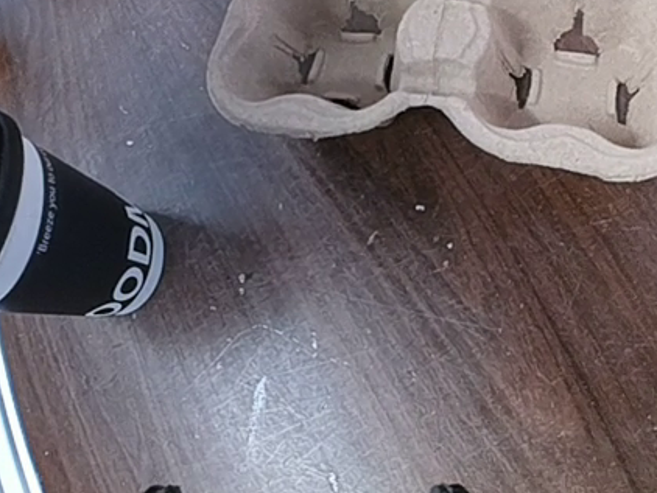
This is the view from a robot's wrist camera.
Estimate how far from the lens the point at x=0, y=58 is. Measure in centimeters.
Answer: 39.4
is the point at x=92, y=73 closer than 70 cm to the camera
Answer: yes
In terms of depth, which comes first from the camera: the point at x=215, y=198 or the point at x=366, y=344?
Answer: point at x=366, y=344
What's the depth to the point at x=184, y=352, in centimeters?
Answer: 25.4
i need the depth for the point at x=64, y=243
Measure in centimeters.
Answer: 19.7
